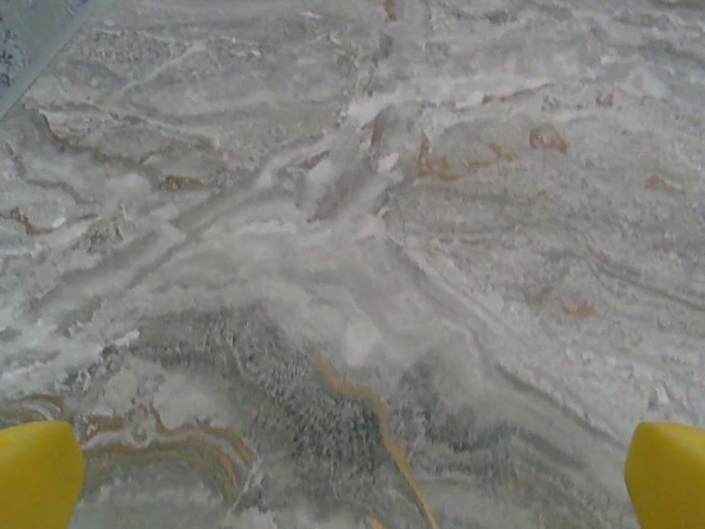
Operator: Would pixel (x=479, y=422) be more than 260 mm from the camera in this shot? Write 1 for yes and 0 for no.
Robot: 0
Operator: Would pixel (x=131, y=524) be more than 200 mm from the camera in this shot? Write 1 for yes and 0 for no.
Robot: 0
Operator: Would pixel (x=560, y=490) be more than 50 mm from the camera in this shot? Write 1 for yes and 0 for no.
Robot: 1
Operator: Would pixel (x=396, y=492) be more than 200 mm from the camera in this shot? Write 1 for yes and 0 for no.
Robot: 0
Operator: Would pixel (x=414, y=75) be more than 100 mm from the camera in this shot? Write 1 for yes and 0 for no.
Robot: 1
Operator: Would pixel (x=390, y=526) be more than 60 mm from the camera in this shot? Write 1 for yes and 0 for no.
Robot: 1
